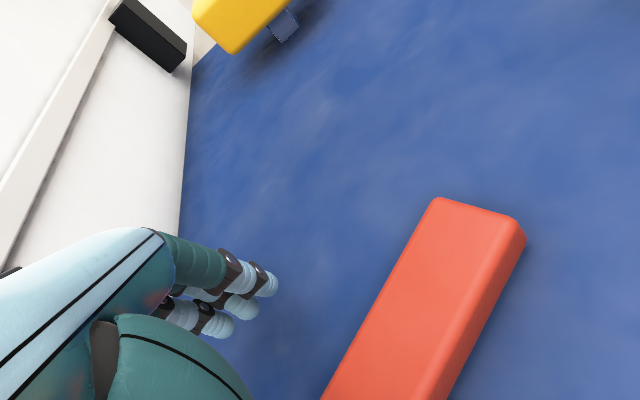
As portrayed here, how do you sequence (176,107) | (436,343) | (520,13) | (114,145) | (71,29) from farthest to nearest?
1. (176,107)
2. (71,29)
3. (114,145)
4. (520,13)
5. (436,343)

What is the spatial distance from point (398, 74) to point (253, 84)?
0.573 ft

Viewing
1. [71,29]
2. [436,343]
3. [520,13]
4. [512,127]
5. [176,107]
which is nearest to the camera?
[436,343]

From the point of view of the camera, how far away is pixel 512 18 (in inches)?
7.77

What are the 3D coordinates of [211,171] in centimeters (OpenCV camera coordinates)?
(-9.3, -2.4, 33.2)

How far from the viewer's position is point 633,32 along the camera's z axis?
15.3 cm

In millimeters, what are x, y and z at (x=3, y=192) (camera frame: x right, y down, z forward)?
(-173, -4, 212)

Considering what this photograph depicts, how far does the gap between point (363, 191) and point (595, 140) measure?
101mm

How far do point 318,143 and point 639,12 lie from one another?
0.165 m

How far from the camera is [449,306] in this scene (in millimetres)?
127

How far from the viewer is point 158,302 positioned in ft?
0.313

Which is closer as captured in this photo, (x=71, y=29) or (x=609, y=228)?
(x=609, y=228)

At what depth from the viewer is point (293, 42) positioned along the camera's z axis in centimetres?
35.5

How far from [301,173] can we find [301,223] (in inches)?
1.52

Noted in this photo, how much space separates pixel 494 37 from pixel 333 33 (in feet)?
0.485

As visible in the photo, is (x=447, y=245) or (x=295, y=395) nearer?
(x=447, y=245)

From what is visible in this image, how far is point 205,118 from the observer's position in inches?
15.81

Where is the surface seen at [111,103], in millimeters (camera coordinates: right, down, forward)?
(-182, -84, 340)

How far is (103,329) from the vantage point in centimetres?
7.2

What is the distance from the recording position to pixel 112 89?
35.3 centimetres

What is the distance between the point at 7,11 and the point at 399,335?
374 mm

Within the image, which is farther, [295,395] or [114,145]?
[114,145]

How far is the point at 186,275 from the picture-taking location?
127mm
